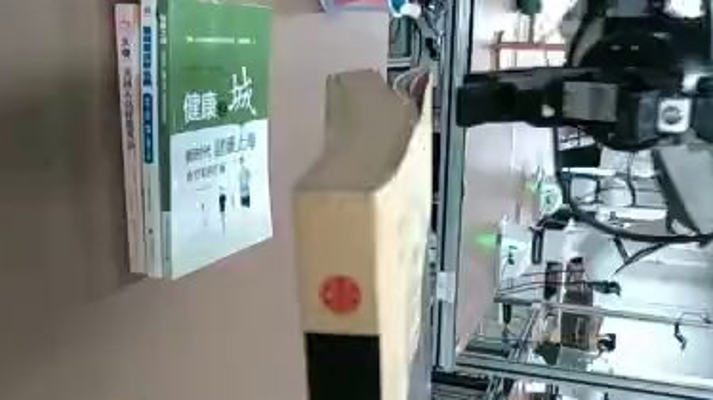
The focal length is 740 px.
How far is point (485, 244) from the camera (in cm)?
227.4
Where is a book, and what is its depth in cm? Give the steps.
Location: (124, 10)
Edges: (125, 2), (134, 270)
Size in pixels = sqrt((134 - 125)^2 + (270 - 2)^2) = 268 px
Physical size: about 22.5 cm
Depth = focal length * physical size / size in pixels = 740 * 22.5 / 268 = 62.1 cm
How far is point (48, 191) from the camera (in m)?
0.543
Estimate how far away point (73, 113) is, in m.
0.560
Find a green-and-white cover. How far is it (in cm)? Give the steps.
Location: (212, 40)
Edges: (215, 0), (215, 259)
Size in pixels = 259 - 0 = 259 px
Physical size: about 23.5 cm
Depth = focal length * physical size / size in pixels = 740 * 23.5 / 259 = 67.1 cm
